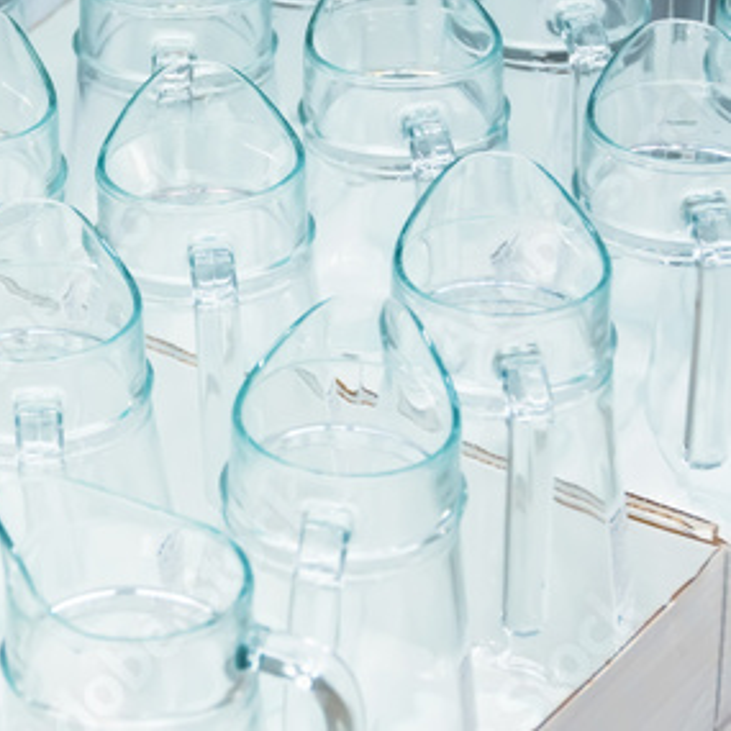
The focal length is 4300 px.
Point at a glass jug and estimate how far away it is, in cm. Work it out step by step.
Pixel: (527, 406)
Opposite edges: (491, 155), (568, 683)
Apparent size = √((568 - 491)² + (683 - 155)²) = 534 px
Physical size ≈ 24.1 cm
Distance = focal length · physical size / apparent size = 4300 · 24.1 / 534 = 194.1 cm
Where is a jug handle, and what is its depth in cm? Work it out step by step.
Pixel: (527, 488)
Opposite edges: (527, 347), (527, 634)
Apparent size = 634 - 347 = 287 px
Physical size ≈ 12.6 cm
Distance = focal length · physical size / apparent size = 4300 · 12.6 / 287 = 188.8 cm
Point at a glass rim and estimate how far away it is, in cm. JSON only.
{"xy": [150, 516], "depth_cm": 173.4}
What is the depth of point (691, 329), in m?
2.072
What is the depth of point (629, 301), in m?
2.086
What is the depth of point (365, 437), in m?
1.834
